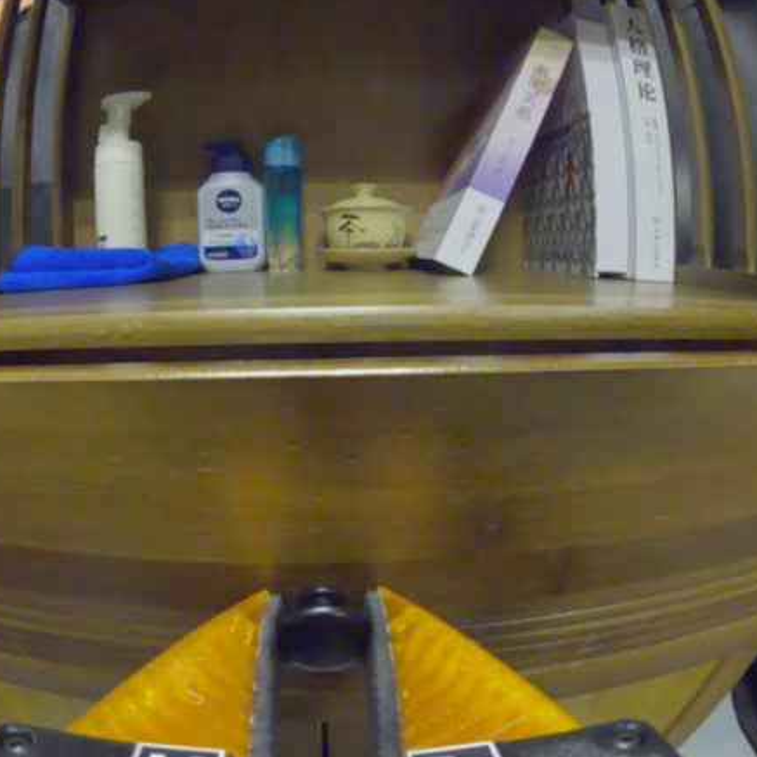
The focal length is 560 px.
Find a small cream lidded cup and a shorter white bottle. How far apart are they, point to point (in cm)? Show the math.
Small cream lidded cup: at (366, 224), depth ≈ 44.1 cm
Shorter white bottle: at (231, 208), depth ≈ 48.0 cm
Offset across the image ≈ 12.2 cm
Depth offset = 48.0 − 44.1 = 3.9 cm
Straight-line distance = √(offset across the image² + depth offset²) = √(12.2² + 3.9²) = 12.8 cm
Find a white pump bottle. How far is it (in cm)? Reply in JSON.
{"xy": [120, 177], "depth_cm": 43.6}
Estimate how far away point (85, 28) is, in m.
0.456
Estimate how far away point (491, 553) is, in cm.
14.6
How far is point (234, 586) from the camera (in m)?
0.151
